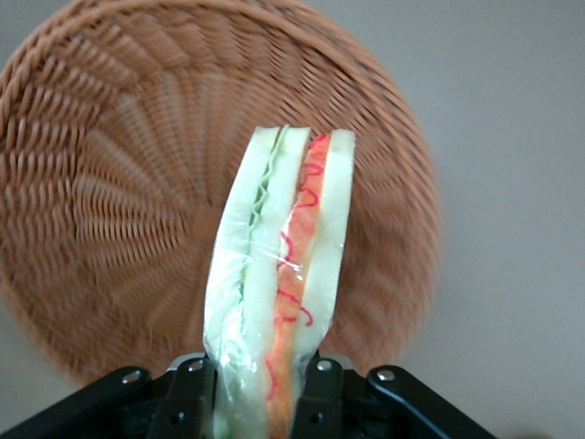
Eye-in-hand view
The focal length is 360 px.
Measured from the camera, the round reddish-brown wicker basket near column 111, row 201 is 258 mm away.
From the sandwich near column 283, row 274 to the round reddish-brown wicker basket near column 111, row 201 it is 187 mm.
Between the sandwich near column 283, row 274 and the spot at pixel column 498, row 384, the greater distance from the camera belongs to the spot at pixel column 498, row 384.
